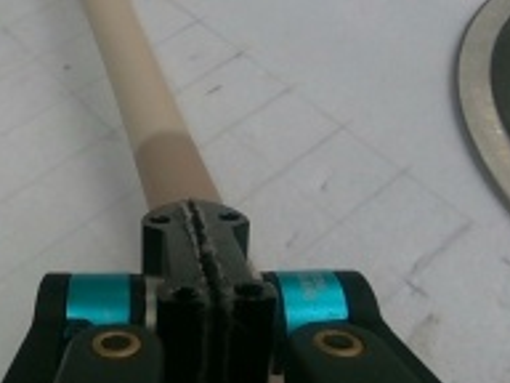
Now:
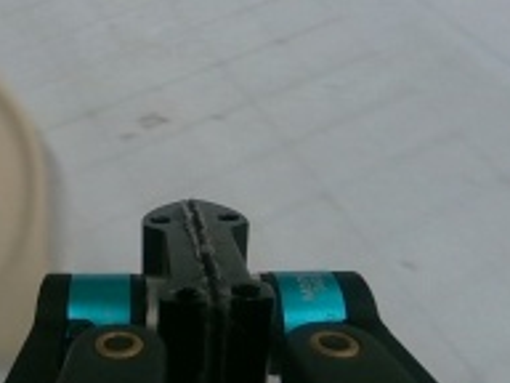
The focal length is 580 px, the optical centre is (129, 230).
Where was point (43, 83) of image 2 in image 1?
out of view
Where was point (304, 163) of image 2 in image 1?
out of view
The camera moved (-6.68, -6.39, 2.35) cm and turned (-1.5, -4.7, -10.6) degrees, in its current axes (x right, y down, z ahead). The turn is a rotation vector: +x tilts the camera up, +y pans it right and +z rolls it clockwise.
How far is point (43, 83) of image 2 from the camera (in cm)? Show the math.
In image 1: out of view, so can't triangulate
Depth by eye ≈ 18.9 cm
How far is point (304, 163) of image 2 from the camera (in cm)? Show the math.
In image 1: out of view, so can't triangulate
Depth by eye ≈ 16.8 cm
